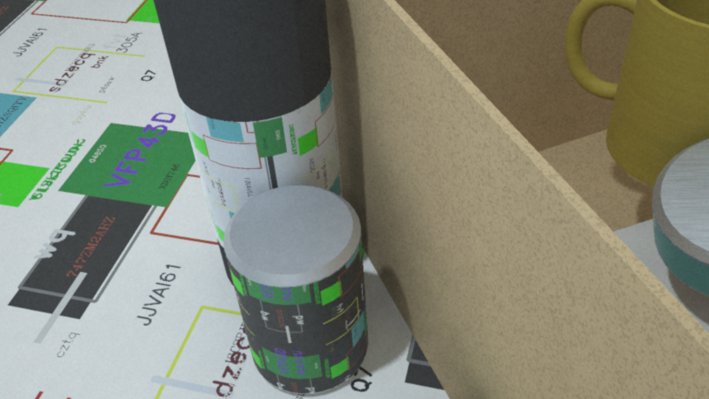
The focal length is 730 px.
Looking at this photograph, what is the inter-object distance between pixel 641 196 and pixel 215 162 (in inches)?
12.63

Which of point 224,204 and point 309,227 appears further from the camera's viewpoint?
point 224,204

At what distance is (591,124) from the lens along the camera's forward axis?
0.589m

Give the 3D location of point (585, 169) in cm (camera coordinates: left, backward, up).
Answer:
(-18.0, -56.7, 2.3)

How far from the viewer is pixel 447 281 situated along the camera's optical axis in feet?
1.224

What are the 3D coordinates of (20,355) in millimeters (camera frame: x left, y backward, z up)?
(217, -471, -101)

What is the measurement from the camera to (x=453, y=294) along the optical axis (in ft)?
1.213

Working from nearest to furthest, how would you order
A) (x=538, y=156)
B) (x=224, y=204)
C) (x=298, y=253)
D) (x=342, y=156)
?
1. (x=538, y=156)
2. (x=298, y=253)
3. (x=224, y=204)
4. (x=342, y=156)

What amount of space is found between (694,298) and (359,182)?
208mm

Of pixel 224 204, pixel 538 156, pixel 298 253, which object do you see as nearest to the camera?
pixel 538 156

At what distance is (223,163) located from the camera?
40.8 cm

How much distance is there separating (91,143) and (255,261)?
0.320 meters

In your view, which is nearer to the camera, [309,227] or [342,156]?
[309,227]

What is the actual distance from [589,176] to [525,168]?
32.5 cm

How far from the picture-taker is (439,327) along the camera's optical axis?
0.409m

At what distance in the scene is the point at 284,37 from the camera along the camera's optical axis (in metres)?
0.357

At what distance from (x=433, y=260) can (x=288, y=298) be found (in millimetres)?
78

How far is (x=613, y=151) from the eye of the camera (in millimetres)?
429

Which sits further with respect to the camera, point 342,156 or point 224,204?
point 342,156

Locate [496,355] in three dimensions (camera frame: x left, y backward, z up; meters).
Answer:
(-0.066, -0.339, -0.073)

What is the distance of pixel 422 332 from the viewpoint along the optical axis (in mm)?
445

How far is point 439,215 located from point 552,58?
8.84 inches

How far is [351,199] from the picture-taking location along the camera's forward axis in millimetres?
512
